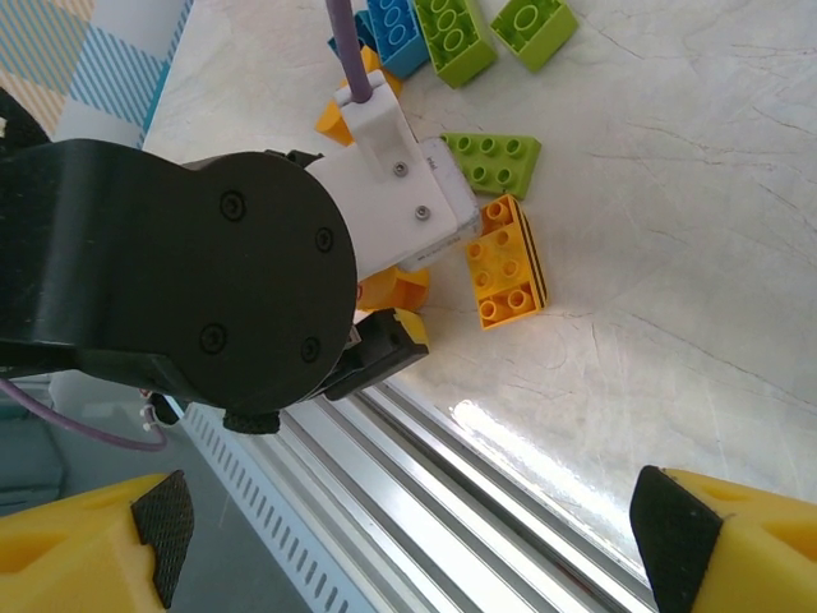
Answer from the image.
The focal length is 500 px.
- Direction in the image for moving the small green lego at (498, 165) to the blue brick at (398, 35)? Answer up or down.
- up
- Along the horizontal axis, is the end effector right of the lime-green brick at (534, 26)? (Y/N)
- N
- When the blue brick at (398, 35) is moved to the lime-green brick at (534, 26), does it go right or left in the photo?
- right
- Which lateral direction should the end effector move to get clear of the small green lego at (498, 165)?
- left
